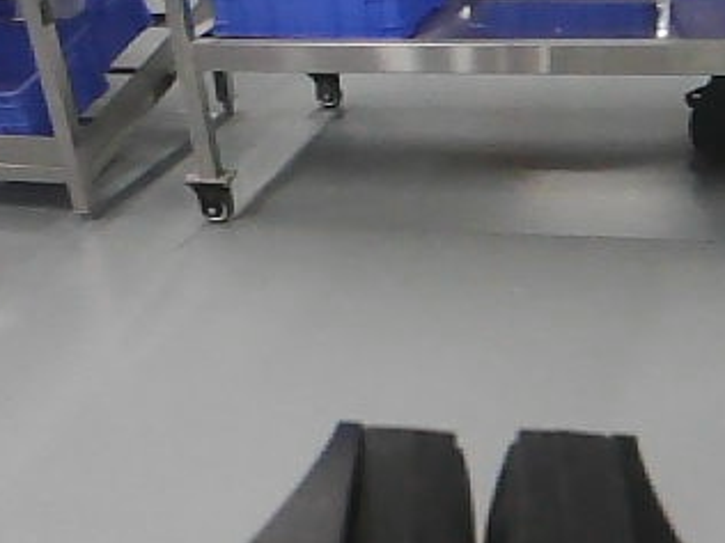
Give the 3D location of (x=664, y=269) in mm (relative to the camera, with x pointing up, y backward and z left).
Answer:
(5, -2011, -545)

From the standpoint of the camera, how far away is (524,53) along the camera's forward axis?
6.713 ft

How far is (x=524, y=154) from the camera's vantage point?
100.28 inches

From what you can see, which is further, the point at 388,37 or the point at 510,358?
the point at 388,37

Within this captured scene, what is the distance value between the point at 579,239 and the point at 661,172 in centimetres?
36.2

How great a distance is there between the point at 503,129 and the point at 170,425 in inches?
50.08

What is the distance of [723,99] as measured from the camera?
2.33 m

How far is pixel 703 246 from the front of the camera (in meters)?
2.08

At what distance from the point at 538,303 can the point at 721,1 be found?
74.8 centimetres

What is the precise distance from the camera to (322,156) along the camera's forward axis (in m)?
2.64

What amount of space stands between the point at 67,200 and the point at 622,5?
1258mm

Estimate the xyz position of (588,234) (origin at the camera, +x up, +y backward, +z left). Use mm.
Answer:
(72, -2162, -438)

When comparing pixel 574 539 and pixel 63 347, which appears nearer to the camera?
pixel 574 539

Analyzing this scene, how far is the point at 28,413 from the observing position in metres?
1.81

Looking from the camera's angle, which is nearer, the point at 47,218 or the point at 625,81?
the point at 47,218

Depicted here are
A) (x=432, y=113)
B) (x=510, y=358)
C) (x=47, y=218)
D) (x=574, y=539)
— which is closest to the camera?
(x=574, y=539)

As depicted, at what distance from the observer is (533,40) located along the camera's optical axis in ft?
6.69

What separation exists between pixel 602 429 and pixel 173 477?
24.12 inches

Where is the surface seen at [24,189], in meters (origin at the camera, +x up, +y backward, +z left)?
(0.186, -2.618, 0.751)

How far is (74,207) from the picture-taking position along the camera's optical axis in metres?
2.43

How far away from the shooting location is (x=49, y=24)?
2.29 metres

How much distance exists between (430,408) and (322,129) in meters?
1.24

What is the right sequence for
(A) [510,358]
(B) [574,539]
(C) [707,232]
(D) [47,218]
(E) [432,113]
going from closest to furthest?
(B) [574,539] → (A) [510,358] → (C) [707,232] → (D) [47,218] → (E) [432,113]
